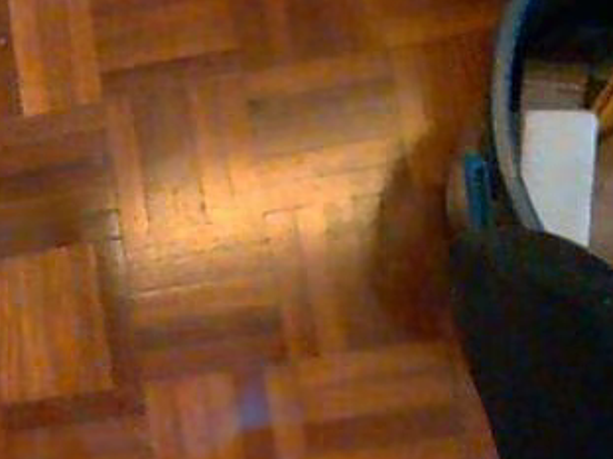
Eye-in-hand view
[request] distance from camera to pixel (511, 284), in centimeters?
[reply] 9 centimeters.
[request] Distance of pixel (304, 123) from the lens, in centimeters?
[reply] Its depth is about 69 centimeters.
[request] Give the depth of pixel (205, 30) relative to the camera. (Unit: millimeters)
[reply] That's 699 millimeters.
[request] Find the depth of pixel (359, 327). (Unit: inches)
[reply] It's about 27 inches away.
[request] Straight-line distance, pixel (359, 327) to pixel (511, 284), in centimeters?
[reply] About 59 centimeters.
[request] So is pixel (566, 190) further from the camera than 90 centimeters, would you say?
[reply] No
